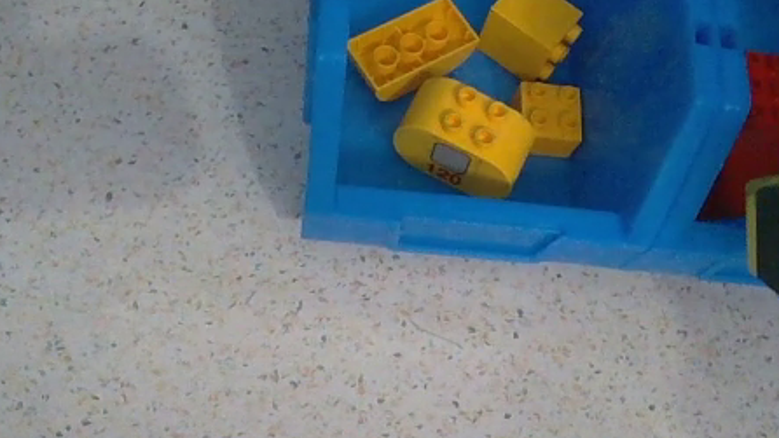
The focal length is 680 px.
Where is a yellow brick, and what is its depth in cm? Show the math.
Position in the image: (468, 140)
Opposite edges: (409, 110), (521, 166)
Apparent size = sqrt((521 - 409)**2 + (166 - 110)**2) = 125 px
Actual size ~ 6.0 cm
Distance = focal length * actual size / apparent size = 680 * 6.0 / 125 = 32.6 cm
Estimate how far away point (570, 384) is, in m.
0.334
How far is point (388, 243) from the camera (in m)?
0.309
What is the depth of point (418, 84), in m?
0.352
